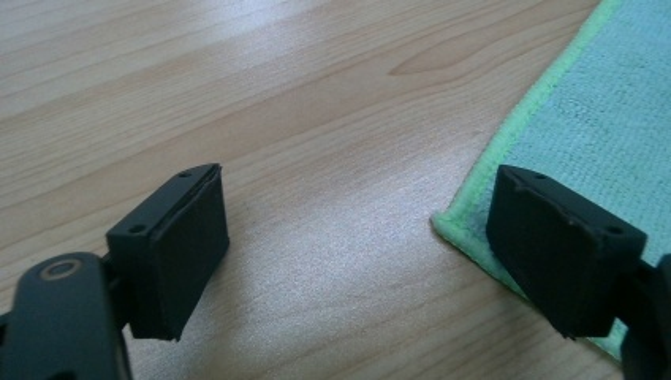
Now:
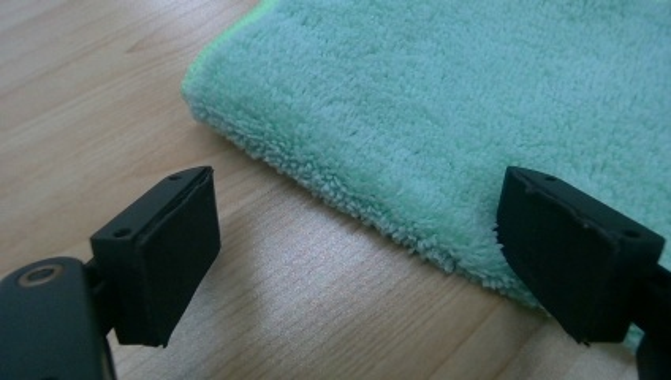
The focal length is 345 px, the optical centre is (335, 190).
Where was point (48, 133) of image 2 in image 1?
[321, 153]
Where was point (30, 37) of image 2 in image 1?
[282, 40]
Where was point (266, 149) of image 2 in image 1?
hidden
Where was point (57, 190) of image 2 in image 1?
[345, 224]
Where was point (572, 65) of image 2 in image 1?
out of view
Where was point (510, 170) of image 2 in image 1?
on the gripper
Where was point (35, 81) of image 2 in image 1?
[295, 90]
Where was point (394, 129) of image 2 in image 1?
out of view
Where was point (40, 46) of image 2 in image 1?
[293, 52]
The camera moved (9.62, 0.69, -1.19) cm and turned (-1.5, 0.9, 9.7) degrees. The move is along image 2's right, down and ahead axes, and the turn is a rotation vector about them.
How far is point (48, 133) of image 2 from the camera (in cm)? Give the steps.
Match in image 1: (321, 153)
Lens distortion: small
With the camera's turn undone = (321, 153) rotated by (1.5, -0.9, -9.7) degrees = (309, 147)
Parallax in x = 309 − 48 = 261 px
Pixels from centre = 309 − 335 = -26 px
Depth = (focal length × move right − pixels from centre × move ahead) ÷ parallax = (345 × 9.62 − (-26) × (-1.19)) ÷ 261 = (3318.9 − 30.94) ÷ 261 = 3287.96 ÷ 261 = 12.6 cm
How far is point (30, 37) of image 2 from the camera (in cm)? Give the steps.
Match in image 1: (282, 40)
Lens distortion: small
With the camera's turn undone = (282, 40) rotated by (1.5, -0.9, -9.7) degrees = (250, 40)
Parallax in x = 250 − 30 = 220 px
Pixels from centre = 250 − 335 = -85 px
Depth = (focal length × move right − pixels from centre × move ahead) ÷ parallax = (345 × 9.62 − (-85) × (-1.19)) ÷ 220 = (3318.9 − 101.15) ÷ 220 = 3217.75 ÷ 220 = 14.6 cm
